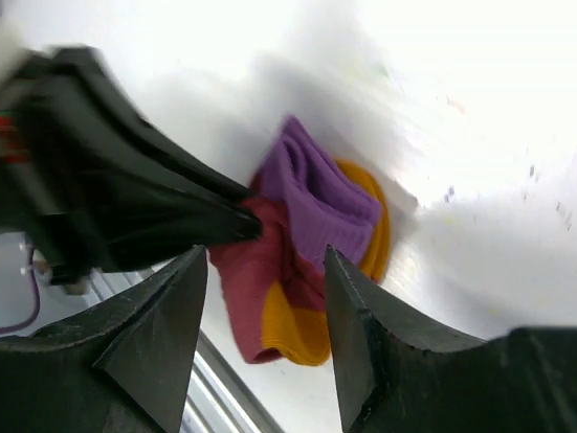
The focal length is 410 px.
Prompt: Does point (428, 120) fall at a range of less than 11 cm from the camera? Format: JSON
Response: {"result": false}

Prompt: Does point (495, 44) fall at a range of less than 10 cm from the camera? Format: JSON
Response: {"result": false}

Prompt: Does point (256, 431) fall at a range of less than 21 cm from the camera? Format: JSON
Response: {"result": false}

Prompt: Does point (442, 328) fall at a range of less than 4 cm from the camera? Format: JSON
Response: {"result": false}

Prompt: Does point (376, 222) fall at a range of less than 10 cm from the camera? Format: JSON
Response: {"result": false}

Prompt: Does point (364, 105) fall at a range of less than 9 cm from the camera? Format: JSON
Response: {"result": false}

